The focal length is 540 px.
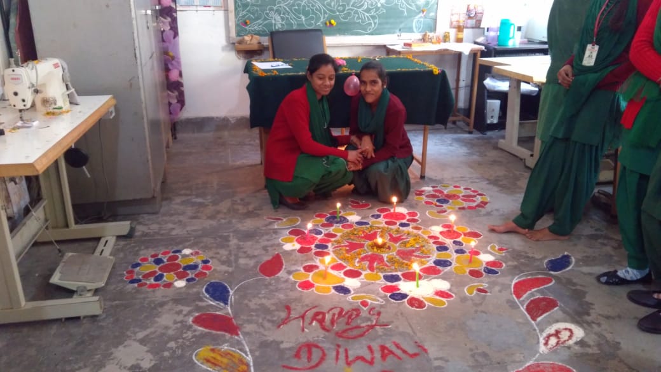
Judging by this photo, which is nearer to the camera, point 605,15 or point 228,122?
point 605,15

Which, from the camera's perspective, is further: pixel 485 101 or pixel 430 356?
pixel 485 101

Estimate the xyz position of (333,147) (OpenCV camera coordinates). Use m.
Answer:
(0.02, -0.24, 3.41)

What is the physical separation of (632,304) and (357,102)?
6.42ft

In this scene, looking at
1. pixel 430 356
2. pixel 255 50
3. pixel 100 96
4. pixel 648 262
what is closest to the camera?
pixel 430 356

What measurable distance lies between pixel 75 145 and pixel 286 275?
1.46 meters

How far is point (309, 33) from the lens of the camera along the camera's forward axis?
4.72m

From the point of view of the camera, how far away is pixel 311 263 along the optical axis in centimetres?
272

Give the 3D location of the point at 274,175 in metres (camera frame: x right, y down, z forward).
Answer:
(-0.35, -0.06, 3.37)

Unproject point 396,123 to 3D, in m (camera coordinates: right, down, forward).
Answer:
(0.42, -0.40, 3.44)

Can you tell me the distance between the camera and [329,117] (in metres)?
3.49

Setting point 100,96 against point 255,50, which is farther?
point 255,50

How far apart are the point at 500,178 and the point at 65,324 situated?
302cm

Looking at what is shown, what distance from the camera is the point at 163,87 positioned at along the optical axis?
169 inches

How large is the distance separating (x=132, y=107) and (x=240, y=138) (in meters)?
2.02

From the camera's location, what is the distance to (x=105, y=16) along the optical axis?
9.55 ft

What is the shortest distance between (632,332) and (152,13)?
11.5ft

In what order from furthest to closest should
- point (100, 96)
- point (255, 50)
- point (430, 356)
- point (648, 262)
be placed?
point (255, 50)
point (100, 96)
point (648, 262)
point (430, 356)

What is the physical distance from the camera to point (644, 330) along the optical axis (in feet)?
7.14

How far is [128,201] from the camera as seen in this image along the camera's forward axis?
328cm

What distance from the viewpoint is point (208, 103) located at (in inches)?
206

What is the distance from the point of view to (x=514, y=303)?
2375 mm

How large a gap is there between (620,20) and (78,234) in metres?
2.92
